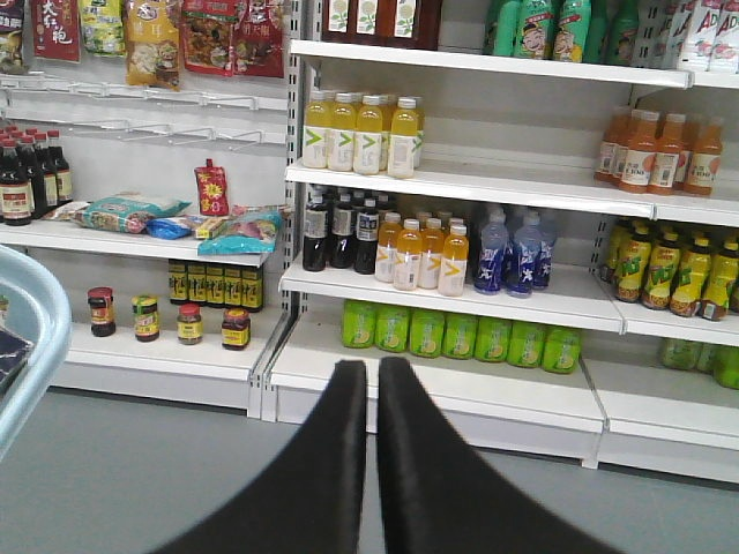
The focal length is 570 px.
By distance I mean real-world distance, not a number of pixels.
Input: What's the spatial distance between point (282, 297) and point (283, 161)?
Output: 43.7 cm
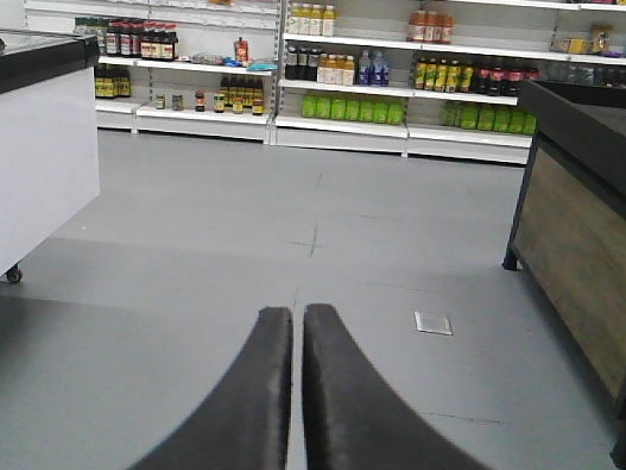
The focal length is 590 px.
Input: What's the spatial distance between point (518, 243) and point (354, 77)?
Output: 198.5 cm
